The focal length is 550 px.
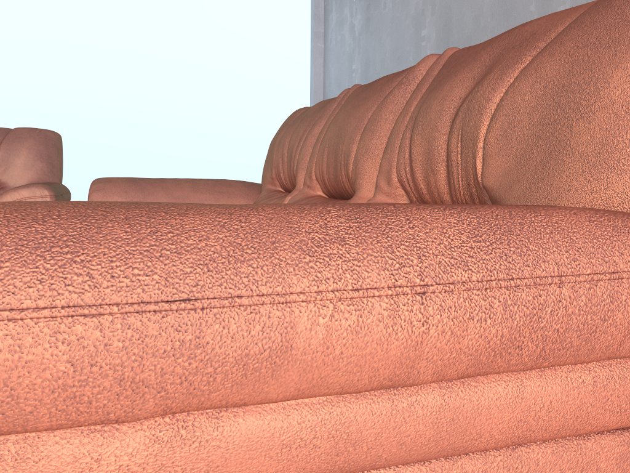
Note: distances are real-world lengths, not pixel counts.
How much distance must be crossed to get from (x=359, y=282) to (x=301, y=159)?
4.83 feet

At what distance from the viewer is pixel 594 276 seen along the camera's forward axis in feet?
1.45

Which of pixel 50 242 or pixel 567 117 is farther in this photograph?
pixel 567 117

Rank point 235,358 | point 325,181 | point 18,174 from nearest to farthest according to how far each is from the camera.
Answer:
point 235,358 < point 325,181 < point 18,174

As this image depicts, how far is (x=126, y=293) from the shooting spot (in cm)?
33

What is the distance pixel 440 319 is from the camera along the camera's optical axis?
1.30ft

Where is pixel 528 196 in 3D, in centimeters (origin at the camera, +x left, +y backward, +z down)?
(-29, -75, -6)

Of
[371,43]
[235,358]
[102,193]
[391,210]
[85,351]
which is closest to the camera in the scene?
[85,351]

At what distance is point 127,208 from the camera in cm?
38

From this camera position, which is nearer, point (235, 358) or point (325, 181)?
point (235, 358)

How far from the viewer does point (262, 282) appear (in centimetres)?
36

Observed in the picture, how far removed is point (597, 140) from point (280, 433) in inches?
20.5

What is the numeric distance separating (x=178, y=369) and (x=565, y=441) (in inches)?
14.8

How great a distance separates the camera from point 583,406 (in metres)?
0.48

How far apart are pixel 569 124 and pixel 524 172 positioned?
90 millimetres

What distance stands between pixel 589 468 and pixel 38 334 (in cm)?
49

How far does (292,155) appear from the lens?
193cm

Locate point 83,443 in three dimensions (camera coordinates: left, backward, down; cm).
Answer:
(15, -35, 13)

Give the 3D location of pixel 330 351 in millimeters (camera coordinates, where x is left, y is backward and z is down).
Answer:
(-10, -374, 79)

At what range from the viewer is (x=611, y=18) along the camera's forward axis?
2.34ft

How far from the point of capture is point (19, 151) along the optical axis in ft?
9.52

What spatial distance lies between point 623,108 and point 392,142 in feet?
1.89
